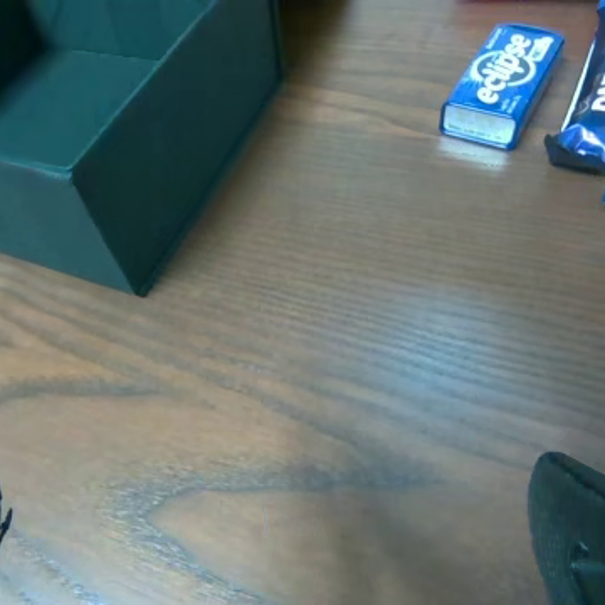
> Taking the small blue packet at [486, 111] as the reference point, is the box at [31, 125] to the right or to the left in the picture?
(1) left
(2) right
(1)
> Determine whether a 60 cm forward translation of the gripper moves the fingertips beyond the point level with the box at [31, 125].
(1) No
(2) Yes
(2)
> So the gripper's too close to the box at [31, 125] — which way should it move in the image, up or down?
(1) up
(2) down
(2)
